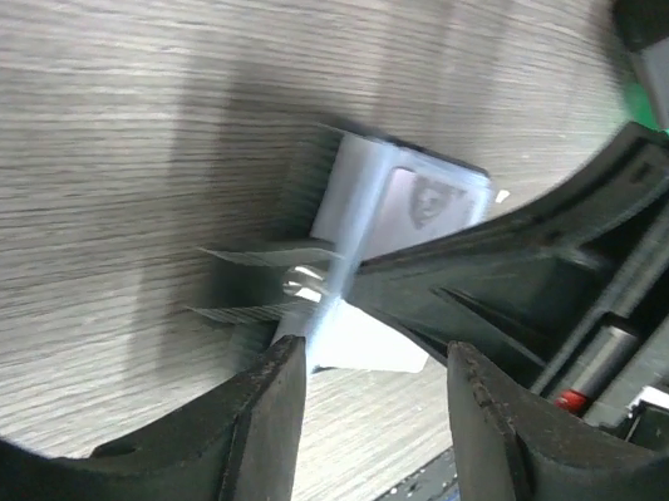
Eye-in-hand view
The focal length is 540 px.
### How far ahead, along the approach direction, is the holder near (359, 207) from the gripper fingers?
The forward offset of the holder near (359, 207) from the gripper's fingertips along the gripper's pointing direction is 6.8 centimeters.

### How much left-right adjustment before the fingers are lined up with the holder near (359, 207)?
The lateral shift required before the jaws line up with the holder near (359, 207) is 0.6 centimeters left.

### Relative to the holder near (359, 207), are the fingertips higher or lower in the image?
The fingertips are lower in the image.

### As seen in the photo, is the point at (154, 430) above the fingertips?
No.

